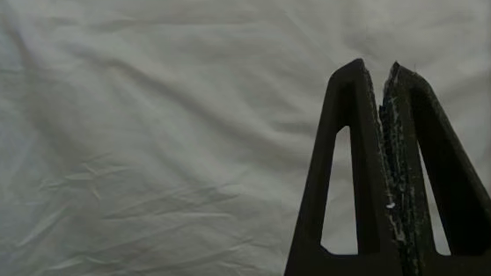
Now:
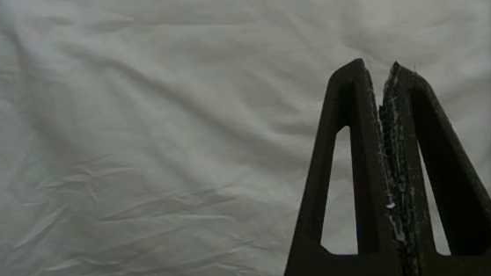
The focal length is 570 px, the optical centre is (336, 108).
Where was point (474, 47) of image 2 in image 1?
[473, 47]
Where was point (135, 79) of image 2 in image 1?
[137, 78]
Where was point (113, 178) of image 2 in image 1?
[115, 177]
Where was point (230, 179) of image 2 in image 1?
[231, 178]
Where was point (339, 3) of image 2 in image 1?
[339, 2]
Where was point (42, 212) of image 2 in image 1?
[45, 210]
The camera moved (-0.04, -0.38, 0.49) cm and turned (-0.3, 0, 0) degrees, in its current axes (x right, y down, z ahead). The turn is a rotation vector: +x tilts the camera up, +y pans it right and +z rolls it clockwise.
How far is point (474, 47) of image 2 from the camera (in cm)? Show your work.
In image 1: (473, 47)
Lens distortion: small
Corrected for the turn = (473, 47) rotated by (0.3, 0, 0) degrees = (473, 44)
Shift in y = 44 - 47 = -3 px, too small to triangulate
Depth ≈ 51.2 cm
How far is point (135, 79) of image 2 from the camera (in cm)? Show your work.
In image 1: (137, 78)
Lens distortion: small
Corrected for the turn = (137, 78) rotated by (0.3, 0, 0) degrees = (137, 75)
Shift in y = 75 - 79 = -4 px, too small to triangulate
Depth ≈ 51.8 cm
